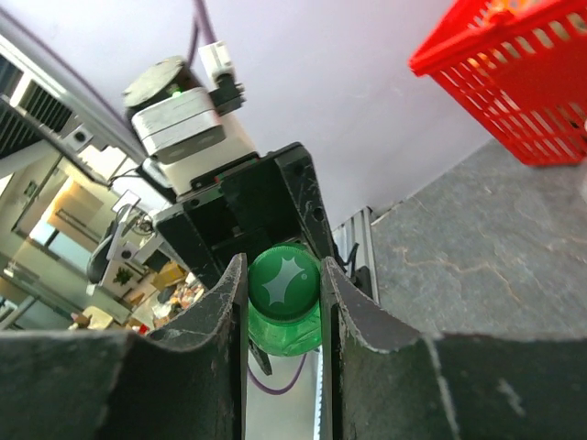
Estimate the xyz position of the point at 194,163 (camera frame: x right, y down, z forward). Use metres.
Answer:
(-0.062, -0.037, 0.231)

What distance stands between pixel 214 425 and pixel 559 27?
42.5 centimetres

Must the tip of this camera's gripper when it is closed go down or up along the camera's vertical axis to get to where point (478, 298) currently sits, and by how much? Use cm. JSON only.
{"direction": "down", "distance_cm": 7.9}

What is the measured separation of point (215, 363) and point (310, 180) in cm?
17.7

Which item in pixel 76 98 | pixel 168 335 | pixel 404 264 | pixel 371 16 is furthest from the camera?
pixel 76 98

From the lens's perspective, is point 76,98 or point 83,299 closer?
point 76,98

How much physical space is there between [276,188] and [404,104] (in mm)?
565

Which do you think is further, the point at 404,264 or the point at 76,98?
the point at 76,98

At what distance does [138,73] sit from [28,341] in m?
0.83

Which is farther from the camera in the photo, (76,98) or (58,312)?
(58,312)

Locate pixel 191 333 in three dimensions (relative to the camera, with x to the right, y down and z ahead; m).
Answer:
(-0.021, 0.024, 0.075)

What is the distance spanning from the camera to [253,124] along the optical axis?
0.78 metres

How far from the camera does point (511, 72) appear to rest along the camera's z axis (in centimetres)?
39.7

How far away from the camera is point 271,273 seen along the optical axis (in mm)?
142

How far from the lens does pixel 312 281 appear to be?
0.14 m

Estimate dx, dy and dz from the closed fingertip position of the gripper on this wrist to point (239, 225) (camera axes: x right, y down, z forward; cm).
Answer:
(-3.5, -1.4, 10.6)

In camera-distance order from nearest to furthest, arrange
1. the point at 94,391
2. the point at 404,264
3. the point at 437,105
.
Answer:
the point at 94,391 < the point at 404,264 < the point at 437,105

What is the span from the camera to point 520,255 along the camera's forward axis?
442mm

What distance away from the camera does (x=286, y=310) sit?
14.3cm

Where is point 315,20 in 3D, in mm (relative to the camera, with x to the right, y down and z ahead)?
(42, -370, 657)

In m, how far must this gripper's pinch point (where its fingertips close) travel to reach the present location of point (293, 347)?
0.06

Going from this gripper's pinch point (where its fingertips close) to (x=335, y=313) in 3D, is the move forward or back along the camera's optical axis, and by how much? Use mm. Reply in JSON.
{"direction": "back", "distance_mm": 58}

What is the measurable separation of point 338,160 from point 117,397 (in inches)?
30.92

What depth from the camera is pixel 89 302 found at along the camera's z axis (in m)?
5.51

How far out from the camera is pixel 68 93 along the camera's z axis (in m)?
0.75

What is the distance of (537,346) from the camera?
0.03 metres

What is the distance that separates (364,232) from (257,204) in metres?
0.55
